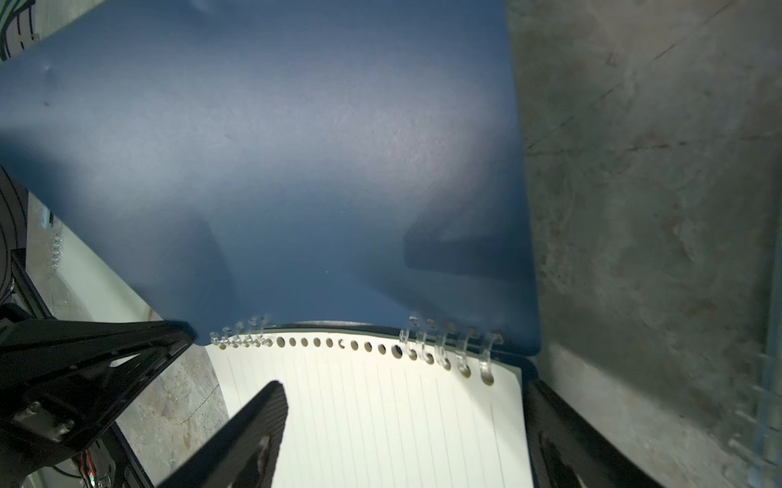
### To come at the navy notebook @ (275,153) from its side facing the gripper, should you approach it from its right or left, in the camera's view?
Right.

### In the camera's view, which direction should the gripper travel to reach the navy notebook @ (275,153), right or left?
Left.

